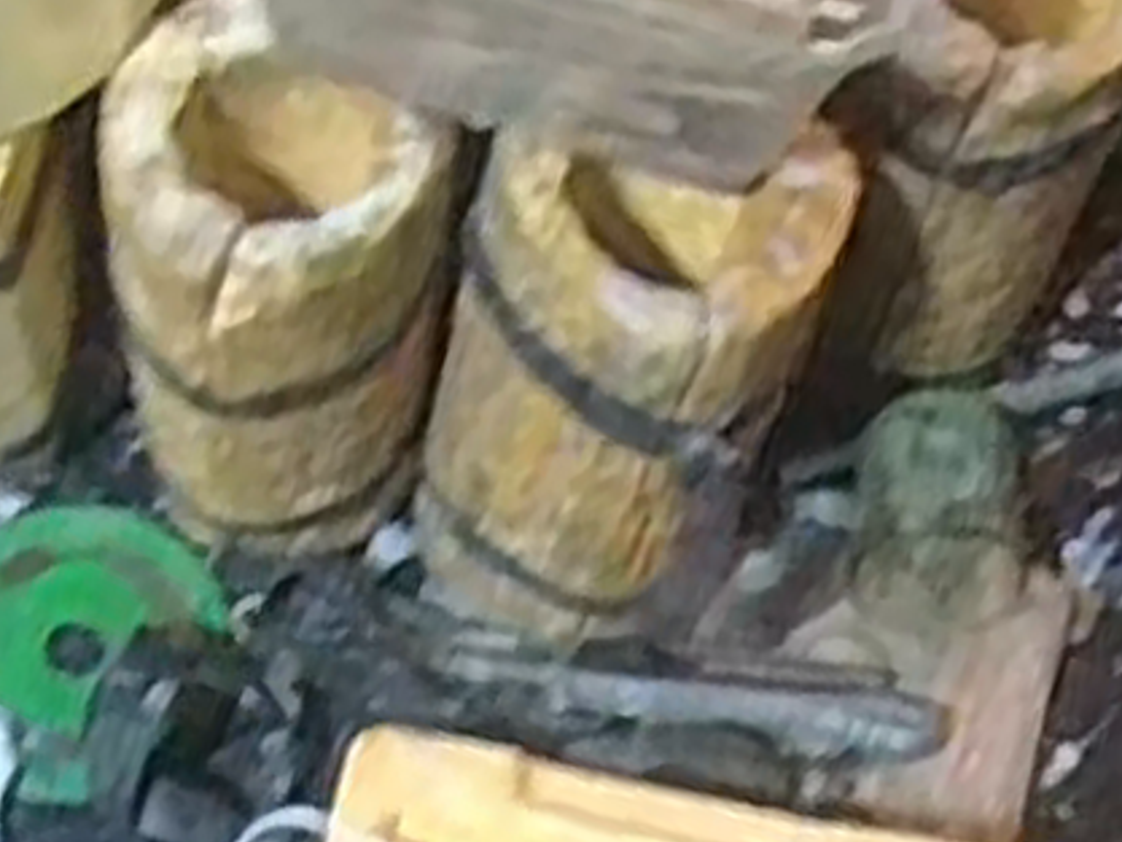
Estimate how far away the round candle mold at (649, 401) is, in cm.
57.6
